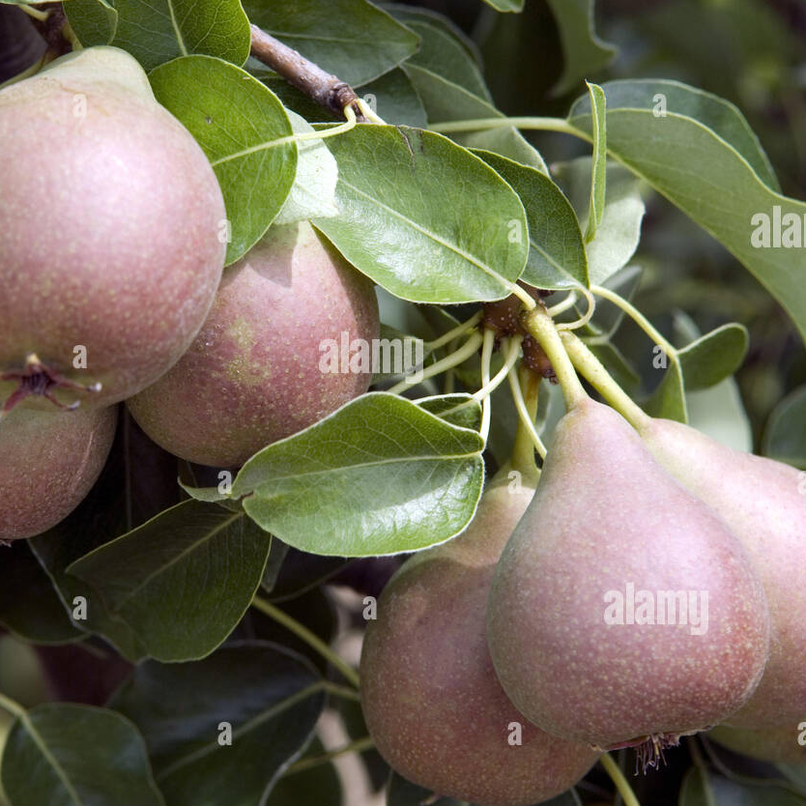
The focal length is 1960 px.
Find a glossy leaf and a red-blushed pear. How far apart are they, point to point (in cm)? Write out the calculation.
Glossy leaf: pixel (367, 480), depth ≈ 37.6 cm
Red-blushed pear: pixel (62, 237), depth ≈ 33.4 cm
Difference across the image ≈ 6.8 cm
Depth difference = 37.6 - 33.4 = 4.2 cm
Straight-line distance = √(difference across the image² + depth difference²) = √(6.8² + 4.2²) = 8.0 cm
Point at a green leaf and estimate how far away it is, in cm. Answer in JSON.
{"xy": [730, 203], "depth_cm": 42.9}
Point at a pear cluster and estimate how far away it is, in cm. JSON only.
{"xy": [638, 620], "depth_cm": 35.6}
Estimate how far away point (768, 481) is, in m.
0.394
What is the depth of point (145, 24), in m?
0.382
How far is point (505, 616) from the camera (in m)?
0.368
